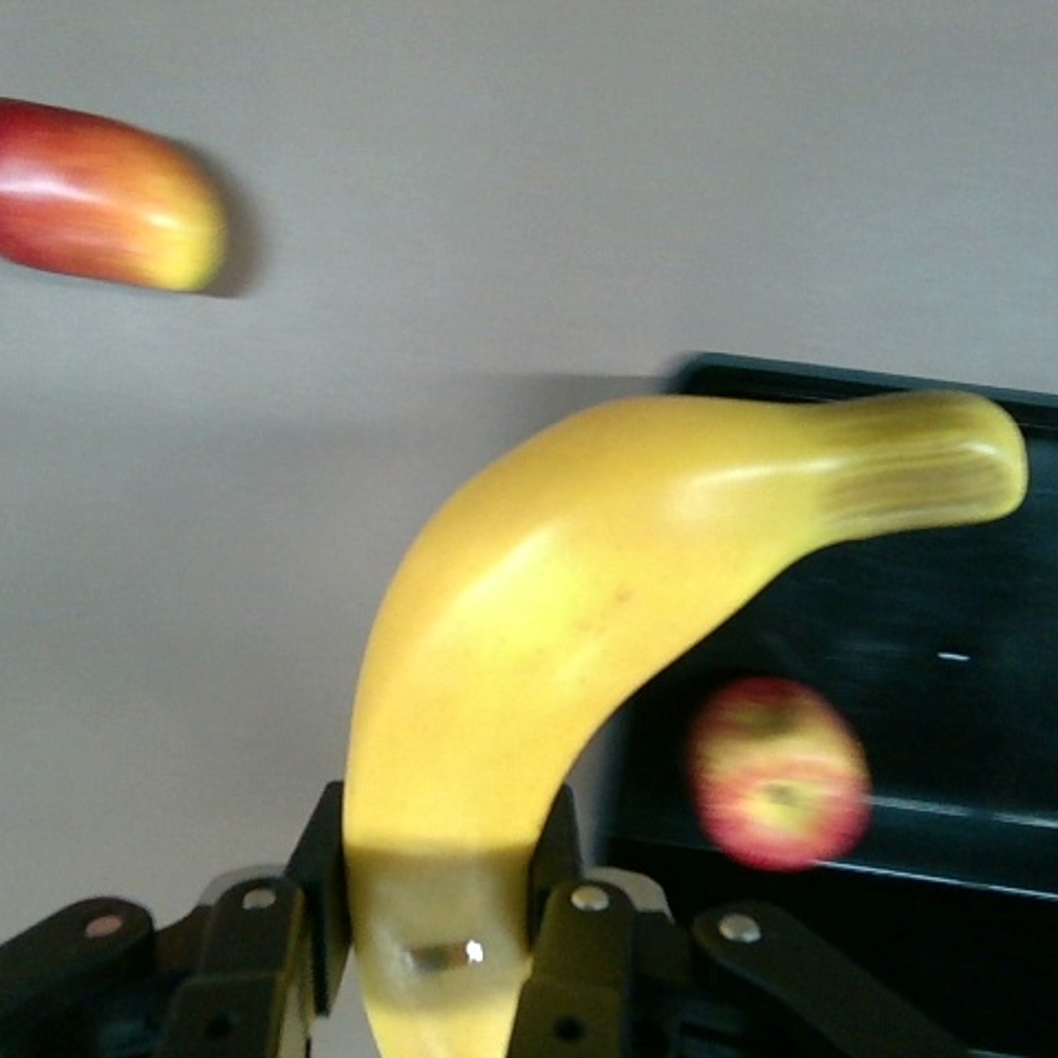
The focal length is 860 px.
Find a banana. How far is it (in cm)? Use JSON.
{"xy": [616, 534], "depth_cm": 11.3}
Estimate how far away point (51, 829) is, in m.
0.45
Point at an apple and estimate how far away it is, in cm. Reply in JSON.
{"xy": [779, 770], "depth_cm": 33.1}
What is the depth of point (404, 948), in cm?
13.2
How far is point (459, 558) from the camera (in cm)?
11.8
